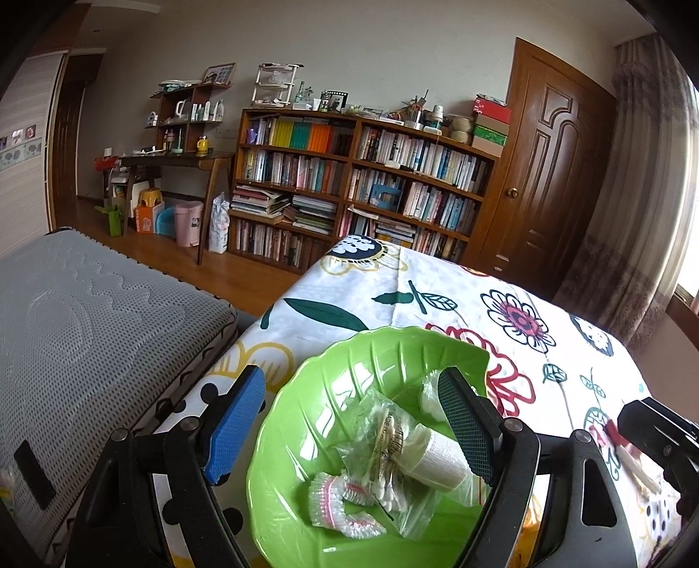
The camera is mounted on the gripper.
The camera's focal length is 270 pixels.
Give the pixel coordinates of a bookshelf. Answer 'null' if you can't see it.

(358, 184)

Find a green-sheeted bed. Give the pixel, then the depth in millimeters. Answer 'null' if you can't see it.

null

What is the depth value of the white bandage roll (millimeters)? No need to be exact. Answer 'null' if you can't see it.

137 mm

Point to a wooden door. Answer 'null' if you can't see it.

(555, 166)

Checking: how far is point (458, 491) from point (456, 279) (millimeters)? No need to be exact.

382 mm

Locate the flowered tablecloth and estimate the distance from the camera (millimeters). Answer 'null' if you can't see it.

(518, 320), 384 mm

